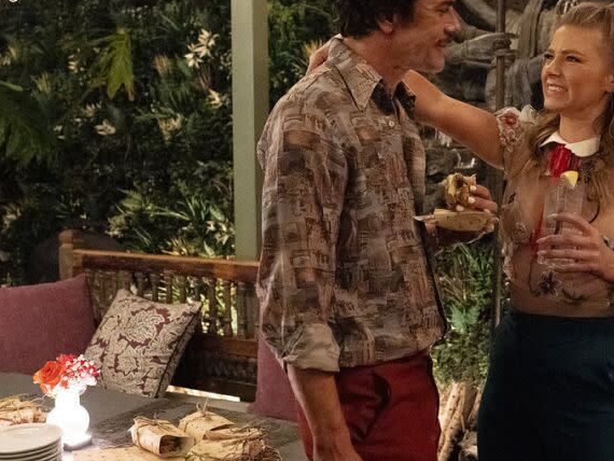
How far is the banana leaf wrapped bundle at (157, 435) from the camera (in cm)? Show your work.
Edge pixels: (132, 424), (189, 451)
Physical span ≈ 14.9 cm
Apparent span = √((189 - 132)² + (451 - 424)²) = 63 px
Focal length ≈ 780 px
Distance from the camera = focal length × physical span / apparent span = 780 × 14.9 / 63 = 184.5 cm
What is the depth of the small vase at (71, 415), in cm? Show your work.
Edge pixels: (69, 388), (69, 449)
Physical span ≈ 16.0 cm
Apparent span = 449 - 388 = 61 px
Distance from the camera = focal length × physical span / apparent span = 780 × 16.0 / 61 = 204.6 cm
